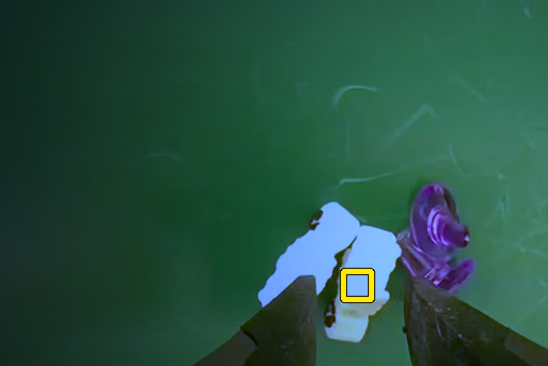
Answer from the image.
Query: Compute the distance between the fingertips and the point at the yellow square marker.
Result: roughly 8 mm
